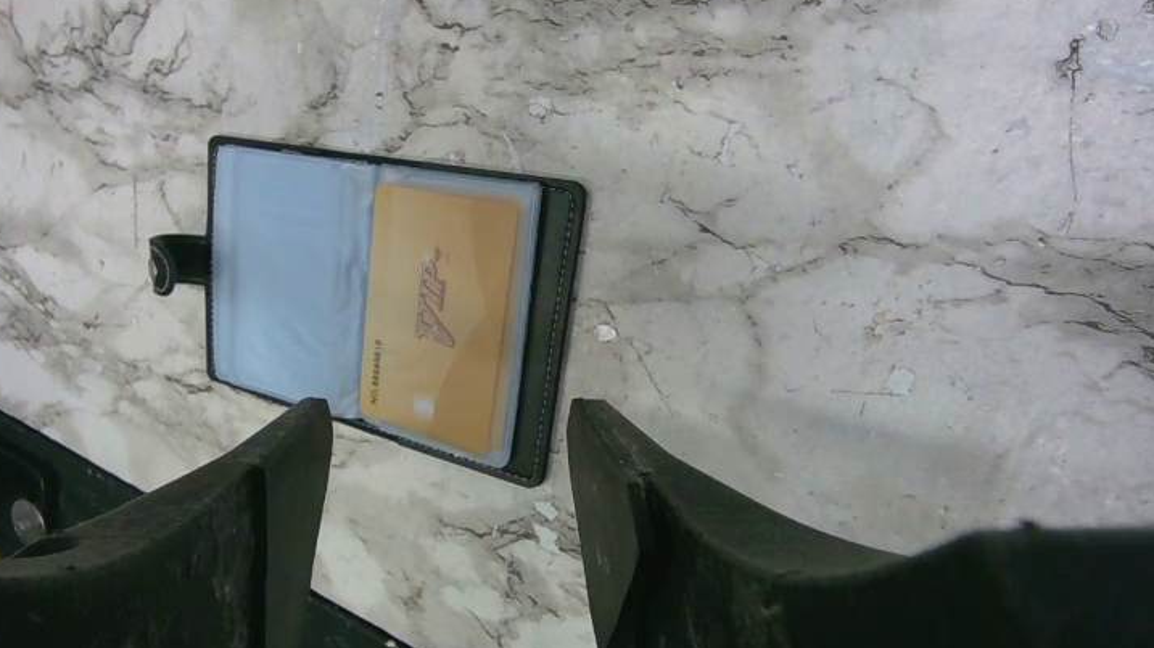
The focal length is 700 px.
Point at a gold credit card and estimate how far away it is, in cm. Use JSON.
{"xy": [441, 254], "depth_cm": 23.2}
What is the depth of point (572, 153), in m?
0.217
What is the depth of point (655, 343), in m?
0.216
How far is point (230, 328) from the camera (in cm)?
28.2
